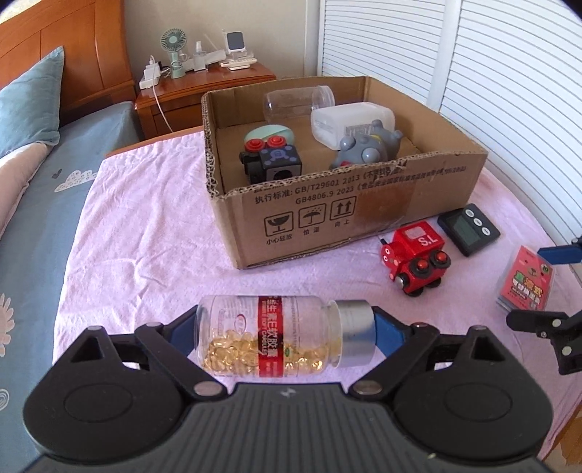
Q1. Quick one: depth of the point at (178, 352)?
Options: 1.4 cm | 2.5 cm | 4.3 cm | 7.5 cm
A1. 7.5 cm

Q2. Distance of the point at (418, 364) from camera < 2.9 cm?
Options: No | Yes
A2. No

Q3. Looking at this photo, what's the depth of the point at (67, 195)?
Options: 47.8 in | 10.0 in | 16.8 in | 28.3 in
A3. 16.8 in

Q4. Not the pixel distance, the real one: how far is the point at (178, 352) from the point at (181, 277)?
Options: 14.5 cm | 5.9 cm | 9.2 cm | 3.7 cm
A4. 14.5 cm

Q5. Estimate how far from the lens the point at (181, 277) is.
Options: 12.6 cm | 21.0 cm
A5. 21.0 cm

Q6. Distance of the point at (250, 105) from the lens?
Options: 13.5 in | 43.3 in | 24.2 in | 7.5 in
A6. 13.5 in

